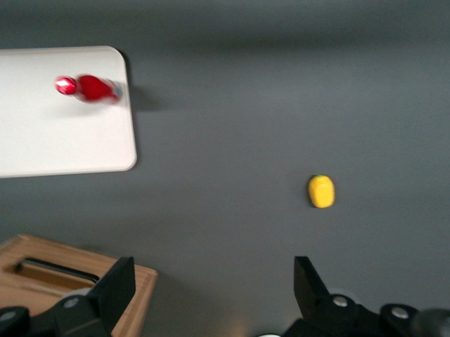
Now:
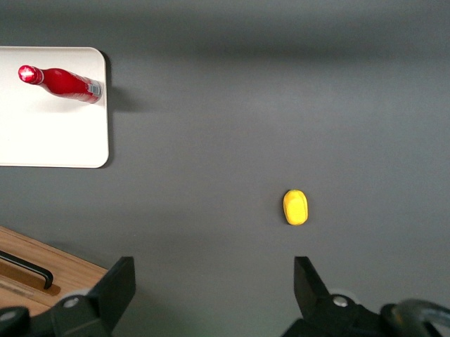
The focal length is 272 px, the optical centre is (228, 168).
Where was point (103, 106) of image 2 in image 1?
[126, 107]
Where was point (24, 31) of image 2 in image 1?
[33, 32]
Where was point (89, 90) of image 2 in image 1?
[113, 93]
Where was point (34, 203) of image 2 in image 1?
[63, 209]
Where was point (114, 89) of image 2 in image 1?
[136, 89]
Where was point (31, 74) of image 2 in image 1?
[68, 84]
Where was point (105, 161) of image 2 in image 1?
[134, 162]
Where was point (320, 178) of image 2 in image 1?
[343, 162]
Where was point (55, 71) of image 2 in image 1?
[86, 78]
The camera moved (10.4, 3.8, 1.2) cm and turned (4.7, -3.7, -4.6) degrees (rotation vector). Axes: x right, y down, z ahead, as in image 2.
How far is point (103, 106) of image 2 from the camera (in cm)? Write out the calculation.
In image 1: (126, 107)
Lens distortion: small
Without the rotation = (126, 107) rotated by (-4.7, 3.7, 4.6) degrees = (151, 124)
Parallax in x = 151 - 103 = 48 px
Pixels from centre = 151 - 228 = -77 px
Depth = (focal length · move right - pixels from centre · move ahead) / parallax = (272 · 10.4 - (-77) · 1.2) / 48 = (2828.8 - (-92.4)) / 48 = 2921.2 / 48 = 60.9 cm
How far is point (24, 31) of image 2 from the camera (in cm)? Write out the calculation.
In image 1: (33, 32)
Lens distortion: small
Without the rotation = (33, 32) rotated by (-4.7, 3.7, 4.6) degrees = (75, 50)
Parallax in x = 75 - 24 = 51 px
Pixels from centre = 75 - 228 = -153 px
Depth = (focal length · move right - pixels from centre · move ahead) / parallax = (272 · 10.4 - (-153) · 1.2) / 51 = (2828.8 - (-183.6)) / 51 = 3012.4 / 51 = 59.1 cm
